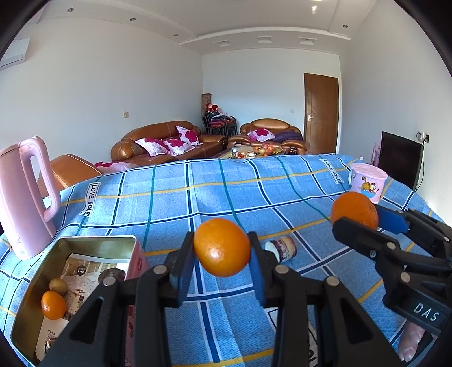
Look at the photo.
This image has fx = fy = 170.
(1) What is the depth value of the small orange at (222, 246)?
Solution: Estimated at 9.4 cm.
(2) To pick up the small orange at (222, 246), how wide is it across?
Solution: That'd be about 3.3 cm.
